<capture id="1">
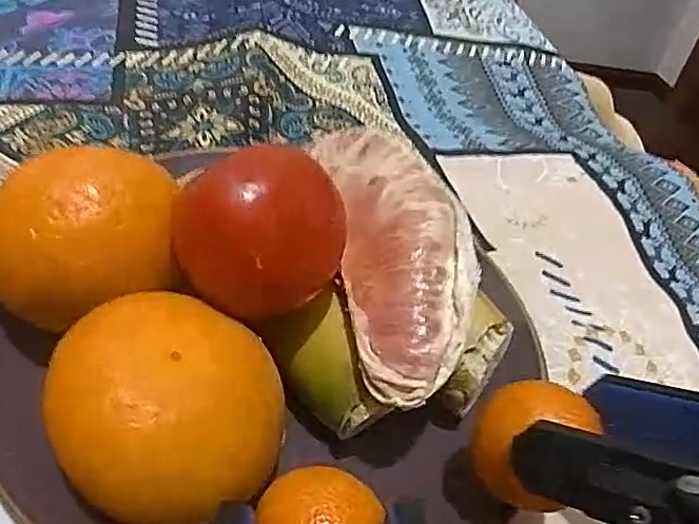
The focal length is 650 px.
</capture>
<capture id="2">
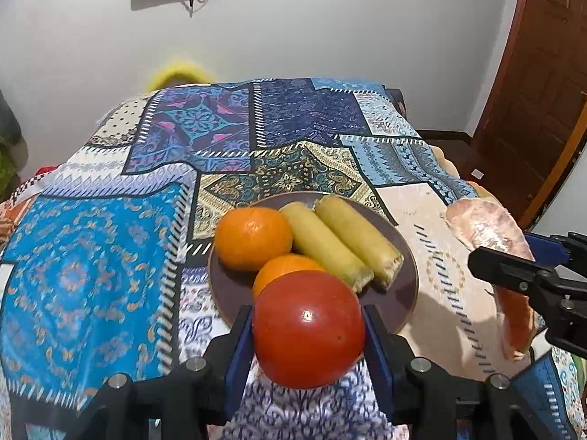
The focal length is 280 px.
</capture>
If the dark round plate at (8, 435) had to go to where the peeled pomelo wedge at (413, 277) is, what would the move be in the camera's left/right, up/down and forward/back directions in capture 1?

right by 117 millimetres / up by 45 millimetres / forward by 11 millimetres

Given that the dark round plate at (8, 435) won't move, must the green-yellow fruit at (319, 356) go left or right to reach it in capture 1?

left

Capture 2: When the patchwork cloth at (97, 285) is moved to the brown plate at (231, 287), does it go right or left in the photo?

right

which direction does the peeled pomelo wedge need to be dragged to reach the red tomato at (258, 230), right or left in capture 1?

left

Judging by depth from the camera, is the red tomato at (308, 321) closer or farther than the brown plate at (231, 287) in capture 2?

closer

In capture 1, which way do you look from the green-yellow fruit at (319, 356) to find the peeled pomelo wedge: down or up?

up

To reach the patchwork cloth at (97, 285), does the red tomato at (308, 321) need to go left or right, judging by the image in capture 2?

left

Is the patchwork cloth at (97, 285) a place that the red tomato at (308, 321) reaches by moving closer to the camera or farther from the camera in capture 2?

farther

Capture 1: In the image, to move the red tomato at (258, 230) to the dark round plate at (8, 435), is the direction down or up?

down

